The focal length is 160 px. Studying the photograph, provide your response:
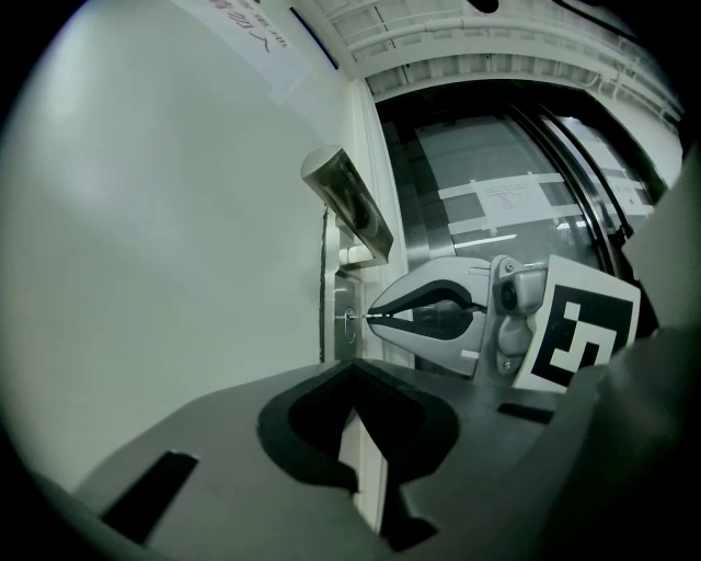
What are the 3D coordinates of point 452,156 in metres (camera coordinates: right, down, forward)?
(0.506, -0.607, 0.618)

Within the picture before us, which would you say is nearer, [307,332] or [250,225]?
[250,225]

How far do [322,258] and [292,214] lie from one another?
0.052 m

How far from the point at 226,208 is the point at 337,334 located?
5.34 inches

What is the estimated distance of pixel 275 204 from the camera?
117 millimetres

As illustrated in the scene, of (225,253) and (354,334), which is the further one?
(354,334)

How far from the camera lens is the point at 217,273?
0.076 m

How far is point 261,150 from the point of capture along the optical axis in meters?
0.103

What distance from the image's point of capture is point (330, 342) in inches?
5.81

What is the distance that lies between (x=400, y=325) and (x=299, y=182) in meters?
0.165

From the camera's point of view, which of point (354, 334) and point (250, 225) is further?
point (354, 334)

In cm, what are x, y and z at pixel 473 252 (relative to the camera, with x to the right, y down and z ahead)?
(45.1, -9.9, 51.4)

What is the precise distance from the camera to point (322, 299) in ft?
0.512

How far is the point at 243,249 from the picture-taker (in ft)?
0.301

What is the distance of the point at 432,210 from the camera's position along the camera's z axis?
618 mm

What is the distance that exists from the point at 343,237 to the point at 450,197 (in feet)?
2.205

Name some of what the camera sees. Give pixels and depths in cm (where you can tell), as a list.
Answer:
- dark glass panel [515, 187]
- handle [348, 203]: 8.9 cm
- keyhole [348, 317]: 17.3 cm

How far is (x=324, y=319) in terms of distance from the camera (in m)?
0.152
